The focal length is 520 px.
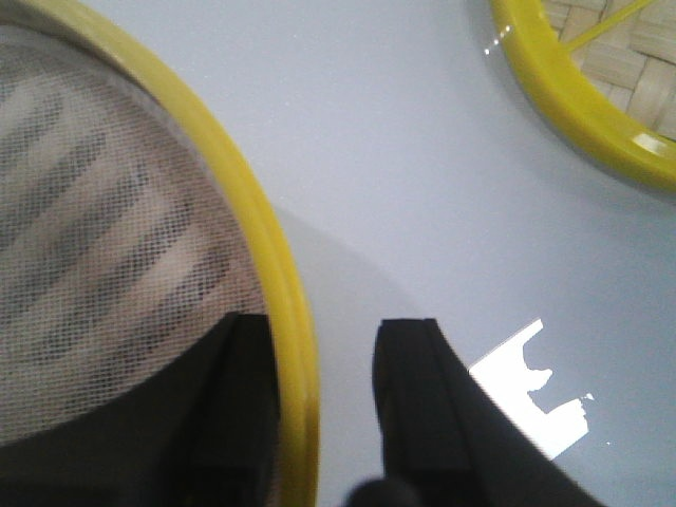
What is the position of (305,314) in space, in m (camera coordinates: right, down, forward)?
(-0.007, 0.018, 0.111)

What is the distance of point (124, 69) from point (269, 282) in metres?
0.07

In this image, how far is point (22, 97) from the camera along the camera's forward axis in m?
0.15

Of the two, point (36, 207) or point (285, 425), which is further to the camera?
point (36, 207)

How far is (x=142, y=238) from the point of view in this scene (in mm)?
143

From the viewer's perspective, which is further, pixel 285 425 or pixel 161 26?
pixel 161 26

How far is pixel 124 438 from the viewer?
6.8 cm

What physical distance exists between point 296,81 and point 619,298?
174 mm

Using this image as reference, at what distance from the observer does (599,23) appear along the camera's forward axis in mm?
222

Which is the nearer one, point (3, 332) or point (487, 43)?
point (3, 332)

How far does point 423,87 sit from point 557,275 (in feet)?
0.34

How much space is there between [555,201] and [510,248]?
31 millimetres

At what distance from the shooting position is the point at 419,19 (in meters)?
0.25

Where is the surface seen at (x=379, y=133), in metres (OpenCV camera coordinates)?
(0.019, -0.044, 0.237)

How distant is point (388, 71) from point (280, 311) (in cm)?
16.7

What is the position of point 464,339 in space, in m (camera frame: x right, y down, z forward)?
(0.054, 0.047, 0.224)

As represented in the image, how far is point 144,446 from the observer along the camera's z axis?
0.218 ft

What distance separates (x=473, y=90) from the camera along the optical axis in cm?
24.3

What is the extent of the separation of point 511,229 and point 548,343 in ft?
0.17

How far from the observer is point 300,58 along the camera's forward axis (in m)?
0.24

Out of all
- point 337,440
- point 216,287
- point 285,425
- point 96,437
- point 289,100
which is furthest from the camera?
point 289,100

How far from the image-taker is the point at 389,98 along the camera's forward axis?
240 mm

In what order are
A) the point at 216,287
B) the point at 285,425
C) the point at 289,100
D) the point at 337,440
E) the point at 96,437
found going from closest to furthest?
the point at 96,437 < the point at 285,425 < the point at 216,287 < the point at 337,440 < the point at 289,100
